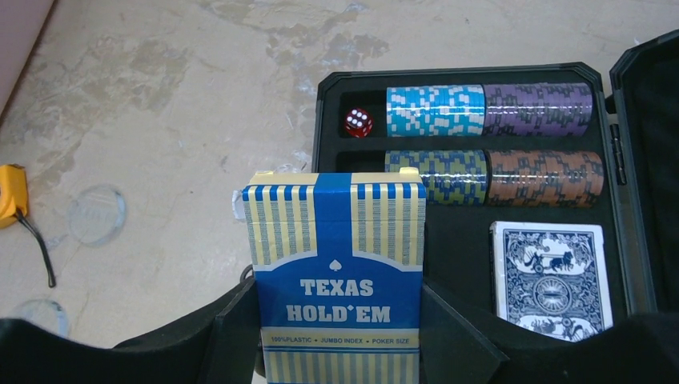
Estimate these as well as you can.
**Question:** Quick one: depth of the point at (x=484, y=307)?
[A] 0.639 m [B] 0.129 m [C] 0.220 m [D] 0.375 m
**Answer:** C

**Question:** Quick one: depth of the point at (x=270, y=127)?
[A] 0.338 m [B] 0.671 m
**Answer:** A

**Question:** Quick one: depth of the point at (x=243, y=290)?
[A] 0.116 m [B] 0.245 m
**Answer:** A

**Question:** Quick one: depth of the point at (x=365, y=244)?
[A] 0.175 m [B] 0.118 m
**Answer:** B

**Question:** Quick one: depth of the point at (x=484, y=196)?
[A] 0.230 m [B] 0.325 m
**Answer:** A

